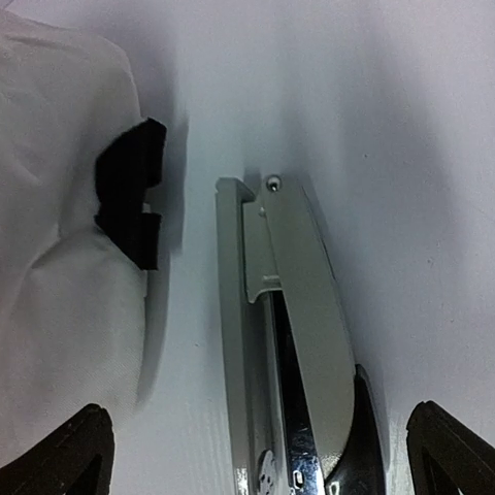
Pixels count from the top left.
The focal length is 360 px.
Would a gripper entering from the right border of the photo reach the black buckle sooner than one entering from the left border? Answer: No
With a dark bar growing down from the image's top, would the black buckle stay uncovered longer than the silver stapler? Answer: No
In image coordinates where x increases rightward, what sign, negative or positive, does the horizontal displacement from the silver stapler to the black buckle have? Answer: Negative
If y grows downward from the top of the photo, does the silver stapler have a bigger y than the black buckle? Answer: Yes
